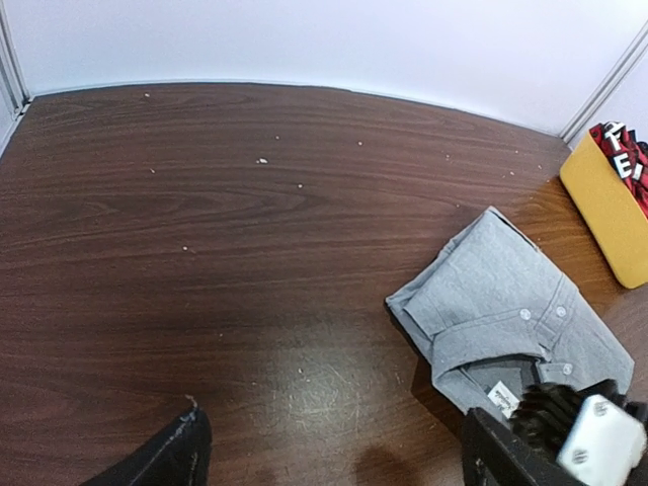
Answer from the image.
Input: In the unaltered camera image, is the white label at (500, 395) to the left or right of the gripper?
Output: Right.
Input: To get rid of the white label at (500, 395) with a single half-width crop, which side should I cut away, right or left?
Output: Right.
